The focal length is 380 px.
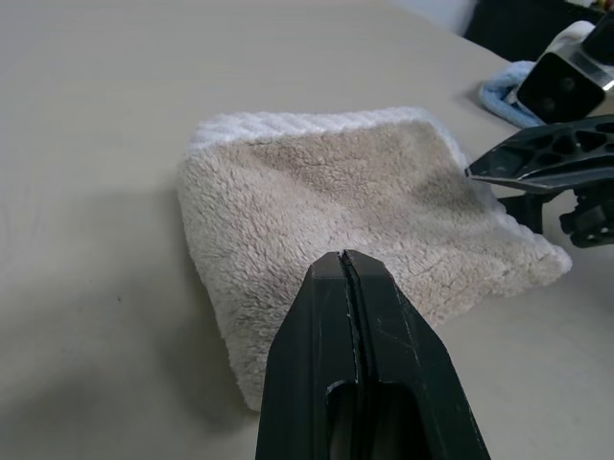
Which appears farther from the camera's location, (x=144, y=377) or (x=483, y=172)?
(x=483, y=172)

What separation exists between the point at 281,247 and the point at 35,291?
0.094m

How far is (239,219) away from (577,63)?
19.3 cm

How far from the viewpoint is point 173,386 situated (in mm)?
120

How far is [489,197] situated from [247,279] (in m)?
0.133

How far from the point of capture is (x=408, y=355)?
61 millimetres

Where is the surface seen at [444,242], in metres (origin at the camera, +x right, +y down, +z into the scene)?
(0.057, 0.005, 0.156)

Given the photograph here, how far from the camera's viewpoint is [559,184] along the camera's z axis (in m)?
0.164

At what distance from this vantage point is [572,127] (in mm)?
169

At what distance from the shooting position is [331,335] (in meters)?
0.063

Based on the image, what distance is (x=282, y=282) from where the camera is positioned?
11.6 centimetres

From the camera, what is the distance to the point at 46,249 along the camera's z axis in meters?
0.151

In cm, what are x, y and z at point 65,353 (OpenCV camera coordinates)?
(-8.0, 4.0, 12.3)

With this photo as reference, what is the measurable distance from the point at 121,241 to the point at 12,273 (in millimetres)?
39

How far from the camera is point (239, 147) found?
0.145m

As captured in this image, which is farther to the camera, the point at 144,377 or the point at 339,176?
the point at 339,176

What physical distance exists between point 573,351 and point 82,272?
0.722 feet

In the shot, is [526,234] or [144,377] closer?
[144,377]

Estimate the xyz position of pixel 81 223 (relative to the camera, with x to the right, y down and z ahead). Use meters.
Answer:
(-0.099, -0.004, 0.163)

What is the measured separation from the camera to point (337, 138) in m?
0.165
